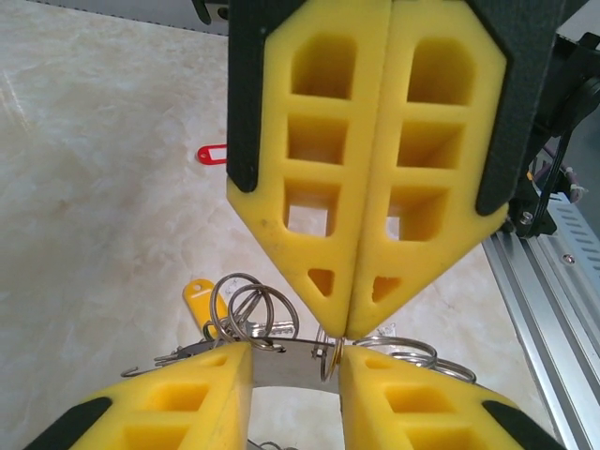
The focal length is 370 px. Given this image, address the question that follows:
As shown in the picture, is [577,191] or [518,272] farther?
[577,191]

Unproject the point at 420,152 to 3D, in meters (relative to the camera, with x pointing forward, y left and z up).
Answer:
(0.071, -0.024, 0.015)

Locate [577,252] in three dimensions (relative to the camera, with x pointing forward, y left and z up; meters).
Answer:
(0.346, -0.270, -0.023)

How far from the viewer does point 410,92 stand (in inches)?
2.71

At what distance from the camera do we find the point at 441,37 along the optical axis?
0.192 ft

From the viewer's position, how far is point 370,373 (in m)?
0.075

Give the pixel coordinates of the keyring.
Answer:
(292, 368)

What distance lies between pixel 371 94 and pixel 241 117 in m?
0.022

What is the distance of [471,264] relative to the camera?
0.315 meters

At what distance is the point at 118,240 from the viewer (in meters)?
0.276

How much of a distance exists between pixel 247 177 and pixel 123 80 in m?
0.441

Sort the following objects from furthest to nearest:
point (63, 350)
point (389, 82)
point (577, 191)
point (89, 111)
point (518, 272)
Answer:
point (577, 191), point (89, 111), point (518, 272), point (63, 350), point (389, 82)

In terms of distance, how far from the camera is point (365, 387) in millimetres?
70

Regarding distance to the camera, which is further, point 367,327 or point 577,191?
point 577,191

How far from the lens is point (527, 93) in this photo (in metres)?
0.060

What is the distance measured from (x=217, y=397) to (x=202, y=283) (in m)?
0.201

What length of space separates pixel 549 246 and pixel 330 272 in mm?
364

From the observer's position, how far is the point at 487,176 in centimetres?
6.4
